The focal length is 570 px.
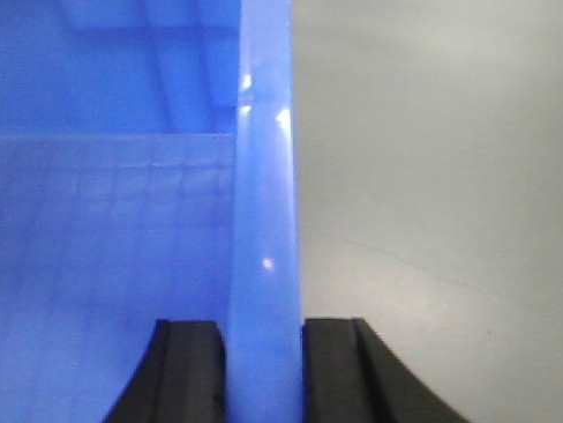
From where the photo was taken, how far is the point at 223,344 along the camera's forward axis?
11.1 cm

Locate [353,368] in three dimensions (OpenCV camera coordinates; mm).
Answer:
(12, 26, 97)

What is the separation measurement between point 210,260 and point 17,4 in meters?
0.169

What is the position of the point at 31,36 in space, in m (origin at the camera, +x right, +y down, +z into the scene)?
(-0.114, -0.080, 0.254)

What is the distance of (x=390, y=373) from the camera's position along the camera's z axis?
92 mm

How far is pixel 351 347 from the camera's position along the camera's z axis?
10.4cm

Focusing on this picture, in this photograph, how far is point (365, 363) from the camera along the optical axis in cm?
9.7

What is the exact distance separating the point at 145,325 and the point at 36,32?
146mm

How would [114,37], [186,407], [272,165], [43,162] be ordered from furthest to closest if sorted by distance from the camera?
[43,162] > [114,37] > [272,165] > [186,407]

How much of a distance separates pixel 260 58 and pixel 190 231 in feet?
0.707

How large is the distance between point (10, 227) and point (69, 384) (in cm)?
9.4

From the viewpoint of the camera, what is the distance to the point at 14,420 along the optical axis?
0.262 meters

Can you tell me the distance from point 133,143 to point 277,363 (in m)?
0.243

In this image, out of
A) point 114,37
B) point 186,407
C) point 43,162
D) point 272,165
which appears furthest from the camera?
point 43,162

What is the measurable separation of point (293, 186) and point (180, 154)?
0.224 m

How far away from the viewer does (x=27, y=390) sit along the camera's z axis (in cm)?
26.4

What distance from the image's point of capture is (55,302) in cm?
28.1

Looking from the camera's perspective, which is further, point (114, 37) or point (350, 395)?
point (114, 37)

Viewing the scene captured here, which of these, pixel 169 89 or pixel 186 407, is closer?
pixel 186 407

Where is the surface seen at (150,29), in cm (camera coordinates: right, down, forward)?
(-6.0, -8.3, 25.4)

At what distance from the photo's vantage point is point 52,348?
272 mm

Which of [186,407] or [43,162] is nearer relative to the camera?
[186,407]

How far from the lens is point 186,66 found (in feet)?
0.916
